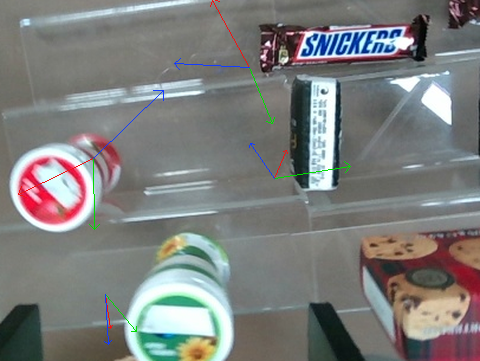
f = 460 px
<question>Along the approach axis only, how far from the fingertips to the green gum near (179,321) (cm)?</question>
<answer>The green gum near (179,321) is 7 cm ahead.</answer>
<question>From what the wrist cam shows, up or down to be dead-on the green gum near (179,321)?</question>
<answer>Nudge it down.</answer>
